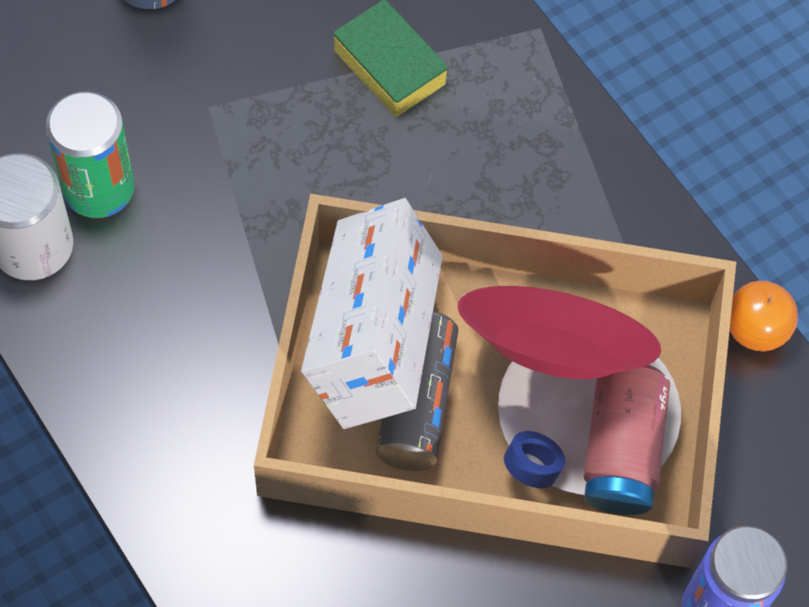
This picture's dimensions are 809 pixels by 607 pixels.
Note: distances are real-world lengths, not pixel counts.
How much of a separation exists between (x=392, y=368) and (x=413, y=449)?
0.098 m

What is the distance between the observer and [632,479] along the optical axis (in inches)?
63.11

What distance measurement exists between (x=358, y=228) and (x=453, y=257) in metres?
0.110

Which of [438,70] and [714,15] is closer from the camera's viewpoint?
[438,70]

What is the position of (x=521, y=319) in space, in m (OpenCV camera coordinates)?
(0.102, 0.014, 1.687)

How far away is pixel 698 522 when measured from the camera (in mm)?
1604

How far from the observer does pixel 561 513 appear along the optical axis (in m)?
1.596

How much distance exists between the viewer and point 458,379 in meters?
1.722

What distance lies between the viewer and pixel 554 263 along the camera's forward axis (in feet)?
5.710

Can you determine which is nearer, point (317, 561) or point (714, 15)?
point (317, 561)

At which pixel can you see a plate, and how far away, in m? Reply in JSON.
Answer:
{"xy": [558, 331], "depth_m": 1.684}

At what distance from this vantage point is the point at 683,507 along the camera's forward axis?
1.678m

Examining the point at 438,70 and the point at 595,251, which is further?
the point at 438,70

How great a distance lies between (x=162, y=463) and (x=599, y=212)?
0.467 meters

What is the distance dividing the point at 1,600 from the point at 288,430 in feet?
3.351

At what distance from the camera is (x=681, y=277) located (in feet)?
5.661

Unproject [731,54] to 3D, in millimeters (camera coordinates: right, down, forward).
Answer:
(503, -383, 2978)

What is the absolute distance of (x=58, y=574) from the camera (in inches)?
102.11
